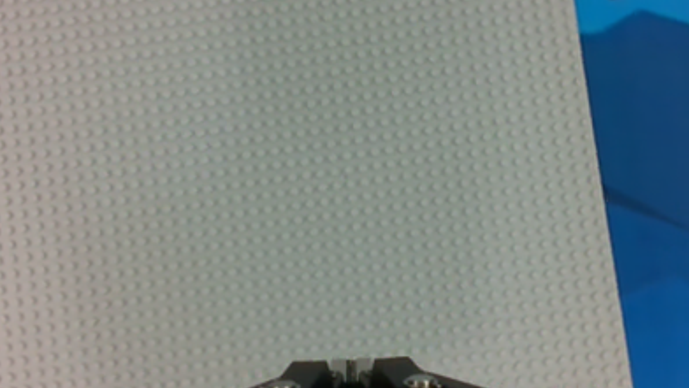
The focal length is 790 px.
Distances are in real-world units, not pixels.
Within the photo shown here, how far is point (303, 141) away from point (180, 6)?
0.342 ft

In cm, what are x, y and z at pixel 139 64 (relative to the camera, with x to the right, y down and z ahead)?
(-11.6, -7.4, 45.0)

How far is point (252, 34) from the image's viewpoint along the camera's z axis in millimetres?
449

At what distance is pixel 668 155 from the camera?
1.463 feet

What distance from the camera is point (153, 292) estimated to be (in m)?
0.45

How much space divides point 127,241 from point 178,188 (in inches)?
1.60

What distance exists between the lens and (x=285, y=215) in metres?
0.45

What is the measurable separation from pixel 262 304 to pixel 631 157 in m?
0.22

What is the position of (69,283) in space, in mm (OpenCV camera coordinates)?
(-153, 50, 447)

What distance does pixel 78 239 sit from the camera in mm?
448

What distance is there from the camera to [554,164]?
446mm

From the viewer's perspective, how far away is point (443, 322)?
1.458 ft

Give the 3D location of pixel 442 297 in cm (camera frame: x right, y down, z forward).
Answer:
(5.5, 5.8, 44.5)

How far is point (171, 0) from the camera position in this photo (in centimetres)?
45.0

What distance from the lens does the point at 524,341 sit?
44.4 centimetres

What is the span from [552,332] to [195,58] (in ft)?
0.83

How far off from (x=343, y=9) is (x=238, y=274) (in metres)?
0.16

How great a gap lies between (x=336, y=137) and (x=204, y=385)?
155 mm
